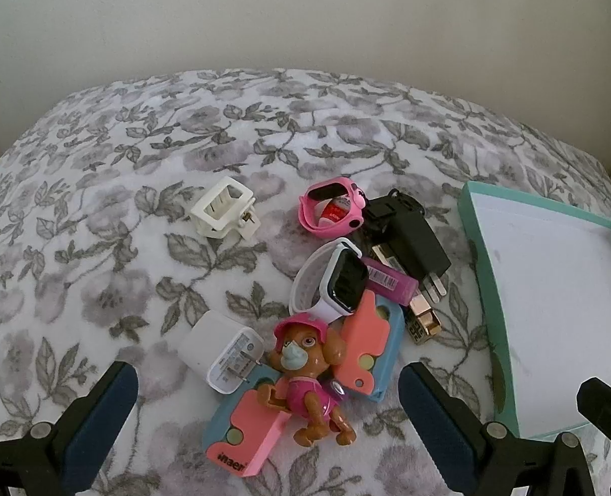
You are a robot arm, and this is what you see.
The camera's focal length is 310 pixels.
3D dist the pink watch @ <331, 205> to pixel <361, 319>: 10.6 cm.
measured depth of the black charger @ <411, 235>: 21.9 cm.
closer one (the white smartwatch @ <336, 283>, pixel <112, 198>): The white smartwatch @ <336, 283>.
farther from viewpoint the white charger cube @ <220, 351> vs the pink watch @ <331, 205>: The pink watch.
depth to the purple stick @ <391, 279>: 20.8 cm.
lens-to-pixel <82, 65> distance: 53.3 cm.
